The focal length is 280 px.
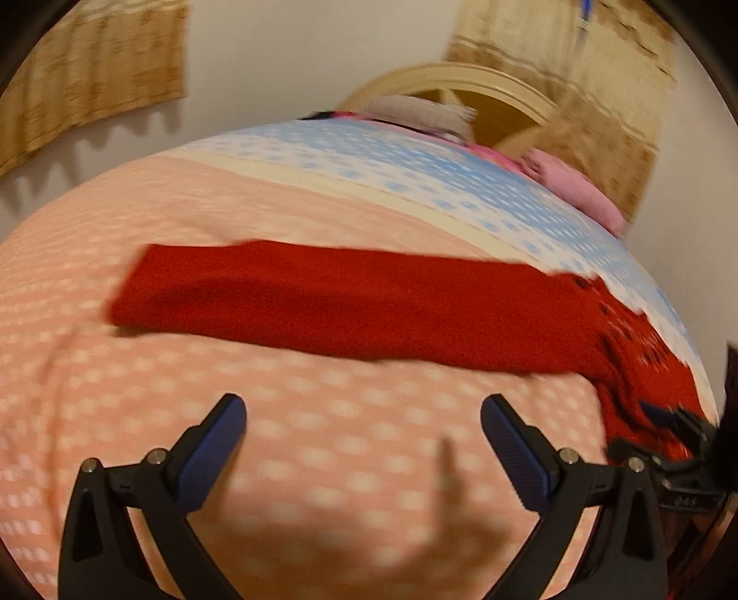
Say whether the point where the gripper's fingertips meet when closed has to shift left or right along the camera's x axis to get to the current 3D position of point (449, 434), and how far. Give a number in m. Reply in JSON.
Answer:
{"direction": "right", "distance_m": 0.045}

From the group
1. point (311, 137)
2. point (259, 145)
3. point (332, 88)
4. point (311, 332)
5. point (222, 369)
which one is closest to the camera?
point (222, 369)

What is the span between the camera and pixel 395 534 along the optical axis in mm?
92

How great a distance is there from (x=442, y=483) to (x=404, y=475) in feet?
0.063

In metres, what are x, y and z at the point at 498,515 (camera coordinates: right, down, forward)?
(0.067, 0.097, 0.101)

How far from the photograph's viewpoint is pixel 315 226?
258mm

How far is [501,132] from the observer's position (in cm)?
119.8

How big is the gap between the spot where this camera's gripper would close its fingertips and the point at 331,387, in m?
0.017

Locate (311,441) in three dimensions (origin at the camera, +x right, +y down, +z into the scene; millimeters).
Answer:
(-22, 56, 116)

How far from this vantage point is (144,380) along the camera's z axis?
11.3 cm

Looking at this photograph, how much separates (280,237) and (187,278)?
9.6 centimetres

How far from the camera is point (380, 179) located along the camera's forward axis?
1.278 ft

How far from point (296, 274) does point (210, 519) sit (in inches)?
5.95

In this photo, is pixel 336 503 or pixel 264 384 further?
pixel 264 384

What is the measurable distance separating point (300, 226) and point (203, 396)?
0.184 m

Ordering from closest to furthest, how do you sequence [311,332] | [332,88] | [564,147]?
1. [311,332]
2. [564,147]
3. [332,88]

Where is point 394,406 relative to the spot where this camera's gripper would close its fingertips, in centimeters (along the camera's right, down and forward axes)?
(1.7, 1.1, 0.7)

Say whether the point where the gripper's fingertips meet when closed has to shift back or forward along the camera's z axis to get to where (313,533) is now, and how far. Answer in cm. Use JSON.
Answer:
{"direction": "back", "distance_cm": 4.3}

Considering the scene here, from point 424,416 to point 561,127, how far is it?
69.12 inches

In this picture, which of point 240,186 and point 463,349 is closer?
point 463,349

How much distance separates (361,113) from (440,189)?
1146mm

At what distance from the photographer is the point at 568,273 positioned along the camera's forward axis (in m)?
0.314

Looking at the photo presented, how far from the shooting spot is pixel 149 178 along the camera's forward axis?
290mm

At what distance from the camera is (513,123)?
1.135 m

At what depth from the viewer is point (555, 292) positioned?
258 millimetres

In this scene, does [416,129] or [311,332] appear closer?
[311,332]

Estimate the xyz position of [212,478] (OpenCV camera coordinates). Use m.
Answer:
(-0.049, 0.054, 0.073)
